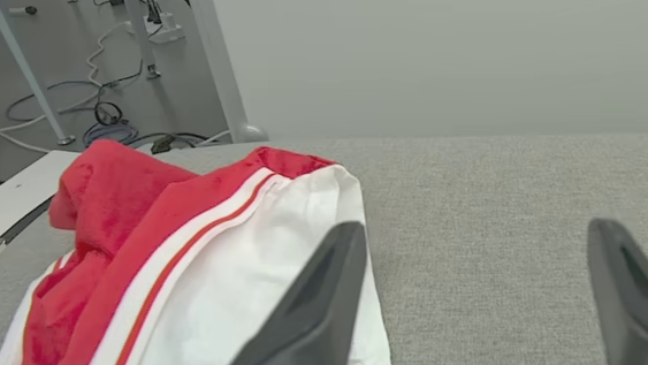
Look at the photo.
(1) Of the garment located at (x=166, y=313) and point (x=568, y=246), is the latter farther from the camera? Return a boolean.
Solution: True
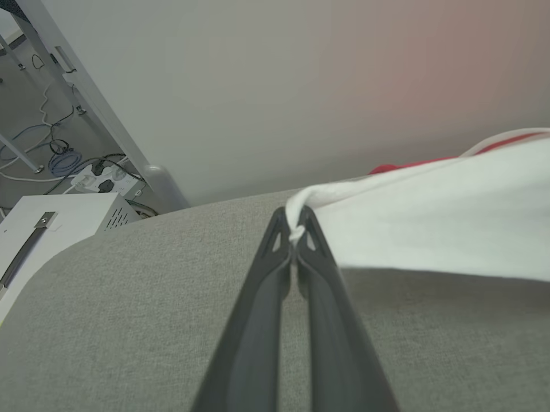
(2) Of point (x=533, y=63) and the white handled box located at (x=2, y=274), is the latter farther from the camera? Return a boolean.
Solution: True
